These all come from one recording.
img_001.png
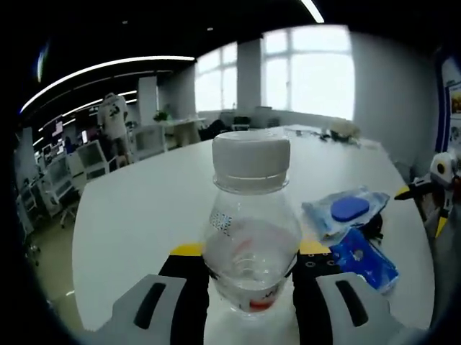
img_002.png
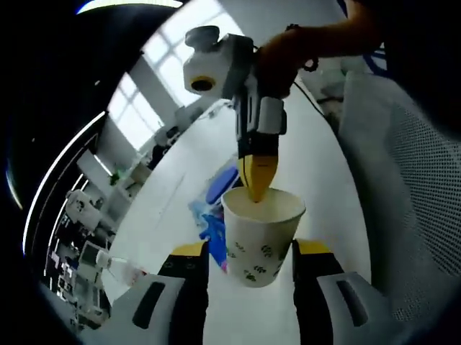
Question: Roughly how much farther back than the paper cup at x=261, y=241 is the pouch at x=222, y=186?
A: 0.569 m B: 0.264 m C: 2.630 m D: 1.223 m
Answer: B

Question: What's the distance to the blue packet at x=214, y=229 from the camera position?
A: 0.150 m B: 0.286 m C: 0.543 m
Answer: B

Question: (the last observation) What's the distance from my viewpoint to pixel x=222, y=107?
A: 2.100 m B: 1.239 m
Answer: B

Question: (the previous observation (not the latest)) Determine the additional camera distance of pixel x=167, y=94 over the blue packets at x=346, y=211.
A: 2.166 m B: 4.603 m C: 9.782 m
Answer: B

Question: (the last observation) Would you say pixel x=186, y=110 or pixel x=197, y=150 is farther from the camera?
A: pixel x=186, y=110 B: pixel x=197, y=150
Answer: A

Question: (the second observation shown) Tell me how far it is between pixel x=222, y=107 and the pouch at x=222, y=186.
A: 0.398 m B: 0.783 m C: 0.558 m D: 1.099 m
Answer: D

